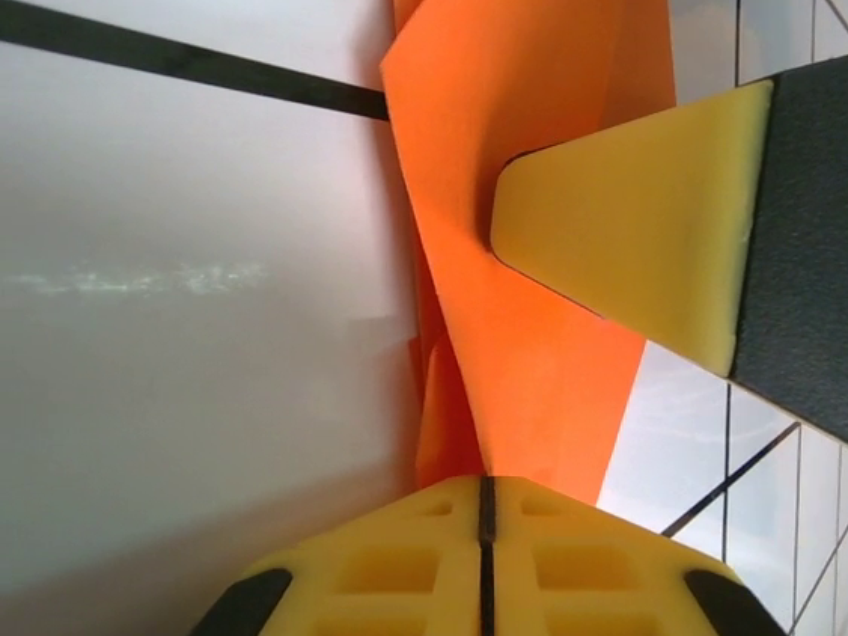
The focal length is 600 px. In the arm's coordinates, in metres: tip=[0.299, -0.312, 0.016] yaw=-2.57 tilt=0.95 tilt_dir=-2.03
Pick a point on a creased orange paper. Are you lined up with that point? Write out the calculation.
Creased orange paper: pixel (533, 45)
Spot straight below the gripper: (447, 490)
Offset right in the image: about 0.013 m
Offset up in the image: about 0.076 m
Image right, in the arm's axes = (cos(yaw), sin(yaw)) = (cos(-2.57), sin(-2.57)) = (-0.841, -0.541)
Image up, in the arm's axes = (-sin(yaw), cos(yaw)) = (0.541, -0.841)
Move = offset right * image right + offset up * image up = 0.013 * (-0.841, -0.541) + 0.076 * (0.541, -0.841) = (0.030, -0.071) m
Goal = tip + move = (0.299, -0.312) + (0.030, -0.071) = (0.329, -0.383) m
Distance to move = sqrt(0.030^2 + (-0.071)^2) = 0.077 m
Lined up (within 0.02 m)? 0.077 >= 0.02, so no
